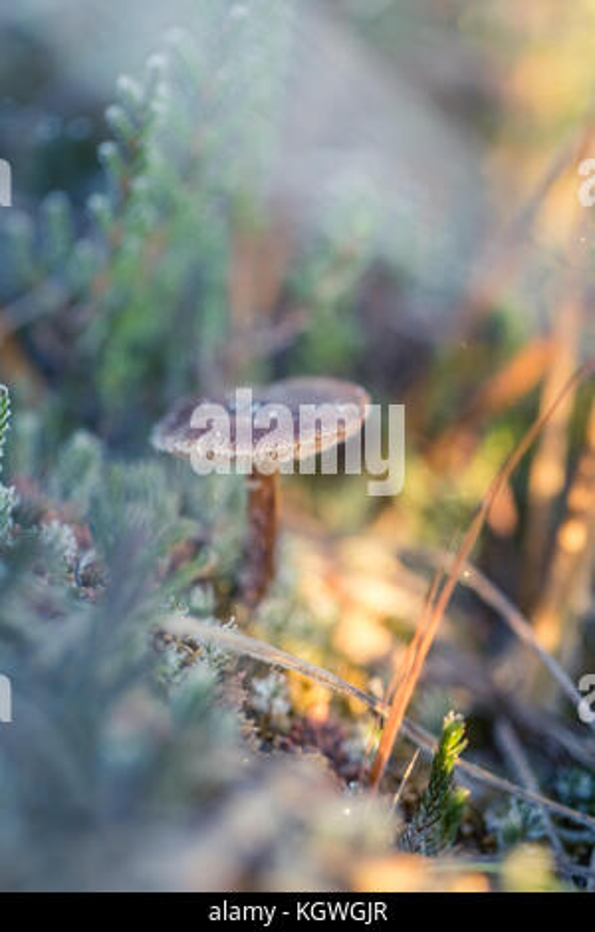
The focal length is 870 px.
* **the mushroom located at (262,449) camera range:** 13 cm.
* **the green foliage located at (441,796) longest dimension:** 2 cm.
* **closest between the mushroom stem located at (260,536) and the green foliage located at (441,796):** The green foliage.
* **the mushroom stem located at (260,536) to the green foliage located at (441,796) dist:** 6 cm.
